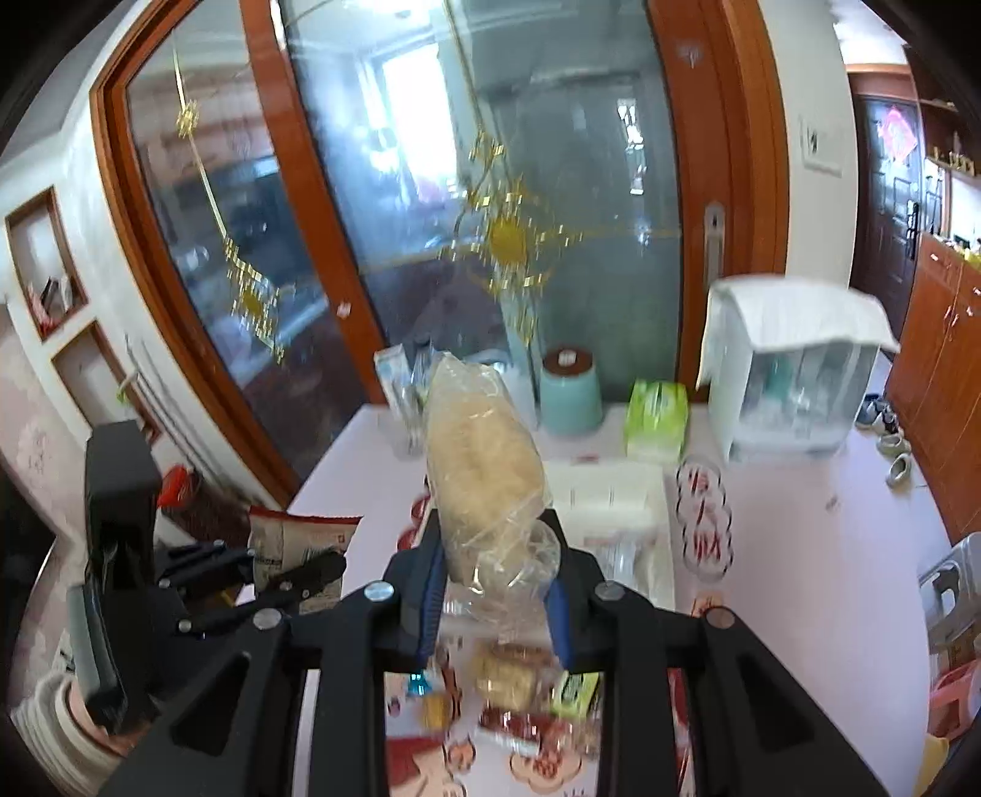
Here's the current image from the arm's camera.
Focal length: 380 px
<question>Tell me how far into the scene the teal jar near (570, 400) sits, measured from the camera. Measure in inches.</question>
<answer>Around 23.7 inches</answer>
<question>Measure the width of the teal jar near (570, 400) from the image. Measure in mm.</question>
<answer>Around 101 millimetres</answer>
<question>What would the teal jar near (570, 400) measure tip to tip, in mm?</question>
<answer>Around 153 millimetres</answer>
